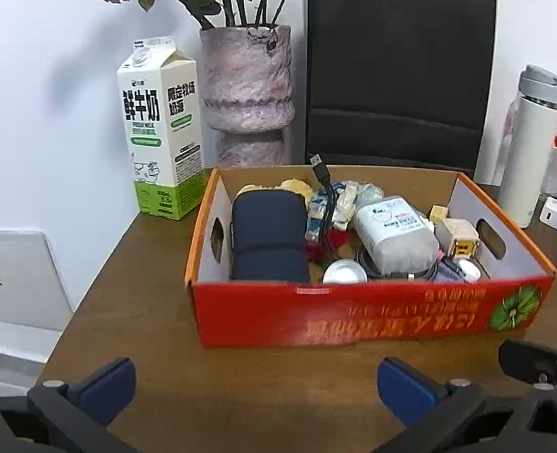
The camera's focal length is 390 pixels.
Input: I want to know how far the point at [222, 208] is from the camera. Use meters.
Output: Close to 0.429 meters.
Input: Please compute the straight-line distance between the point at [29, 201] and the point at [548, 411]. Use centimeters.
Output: My estimate is 89.3 centimeters.
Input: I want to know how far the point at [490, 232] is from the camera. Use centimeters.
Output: 39.3 centimeters.
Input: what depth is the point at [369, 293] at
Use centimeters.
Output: I'd estimate 27.2 centimeters.
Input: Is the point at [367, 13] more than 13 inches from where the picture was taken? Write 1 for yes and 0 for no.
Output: 1
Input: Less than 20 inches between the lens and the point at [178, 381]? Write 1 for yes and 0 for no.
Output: 1
